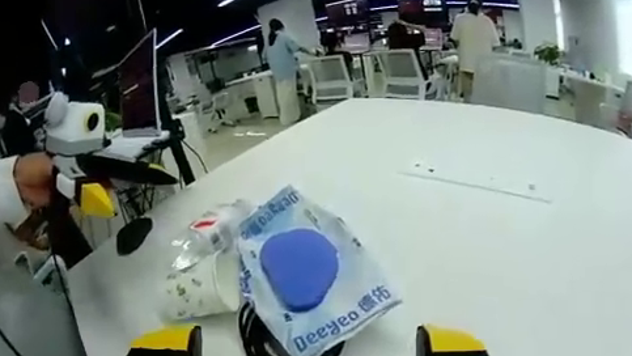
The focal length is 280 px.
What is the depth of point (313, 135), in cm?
77.0
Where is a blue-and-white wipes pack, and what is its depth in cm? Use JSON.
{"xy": [312, 284], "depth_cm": 25.4}
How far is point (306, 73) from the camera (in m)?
3.331
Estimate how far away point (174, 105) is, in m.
4.780
